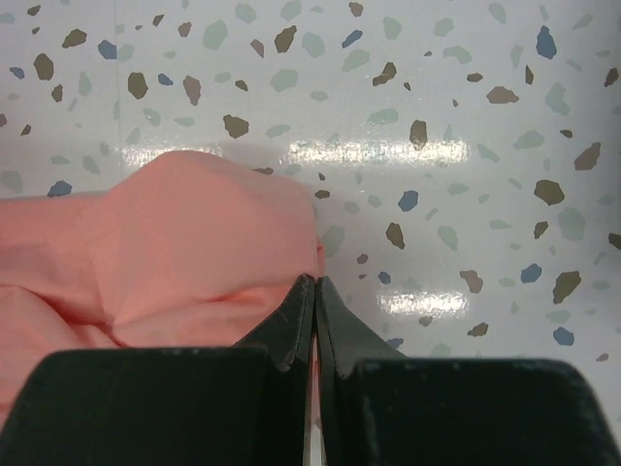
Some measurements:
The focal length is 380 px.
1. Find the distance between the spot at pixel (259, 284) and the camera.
Around 19.1 cm.
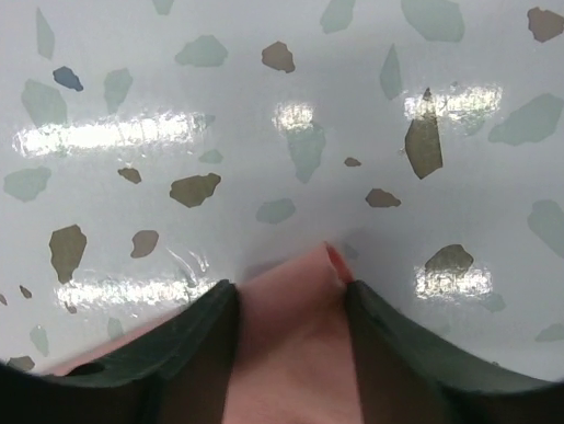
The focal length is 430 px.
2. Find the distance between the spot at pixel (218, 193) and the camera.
Around 15.1 cm.
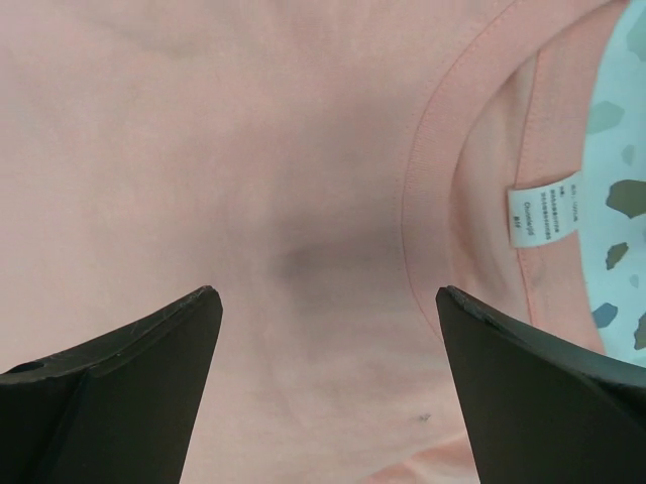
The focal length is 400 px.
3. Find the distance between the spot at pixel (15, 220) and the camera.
Around 18.4 cm.
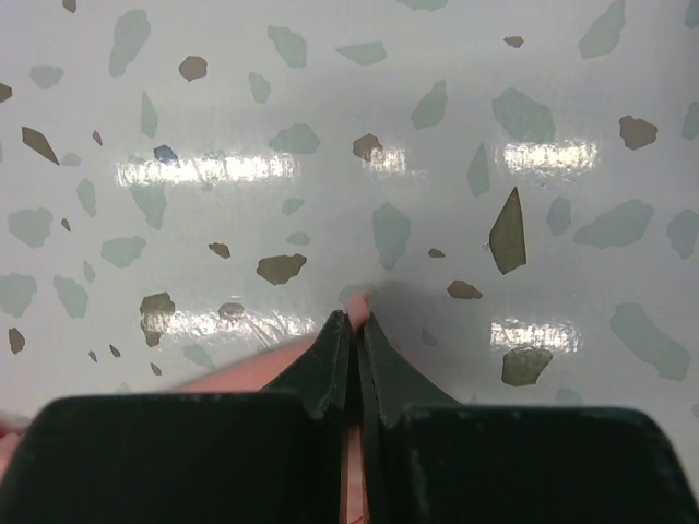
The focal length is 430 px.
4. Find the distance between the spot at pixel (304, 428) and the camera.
Around 4.2 cm.
